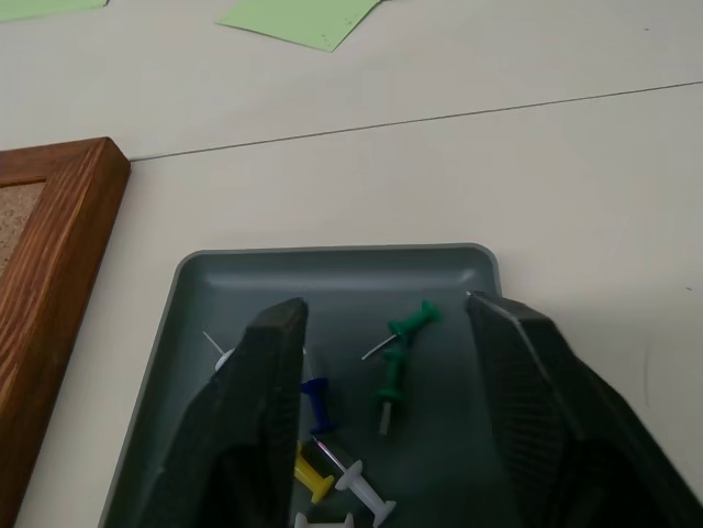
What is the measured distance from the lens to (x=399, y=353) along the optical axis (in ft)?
0.38

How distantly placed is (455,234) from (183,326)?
91 millimetres

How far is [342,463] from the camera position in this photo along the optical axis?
0.11 meters

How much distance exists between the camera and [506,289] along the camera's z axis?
12.4 centimetres

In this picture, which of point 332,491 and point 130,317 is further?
point 130,317

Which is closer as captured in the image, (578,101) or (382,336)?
(382,336)

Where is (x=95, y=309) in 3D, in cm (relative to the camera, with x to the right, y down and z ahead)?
(-8.4, 1.7, 13.9)

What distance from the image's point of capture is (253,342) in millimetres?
82

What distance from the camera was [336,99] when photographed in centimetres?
18.6

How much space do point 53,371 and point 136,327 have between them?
0.03m

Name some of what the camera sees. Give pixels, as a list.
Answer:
- tray [331, 270]

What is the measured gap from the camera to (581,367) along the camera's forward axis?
66mm

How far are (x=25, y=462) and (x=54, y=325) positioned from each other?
4.0 centimetres

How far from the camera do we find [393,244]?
0.419ft

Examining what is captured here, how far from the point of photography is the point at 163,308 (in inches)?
5.49

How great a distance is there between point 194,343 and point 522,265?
0.339 ft

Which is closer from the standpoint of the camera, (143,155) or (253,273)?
(253,273)

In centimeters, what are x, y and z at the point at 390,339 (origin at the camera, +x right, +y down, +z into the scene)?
(1.2, 2.2, 12.0)
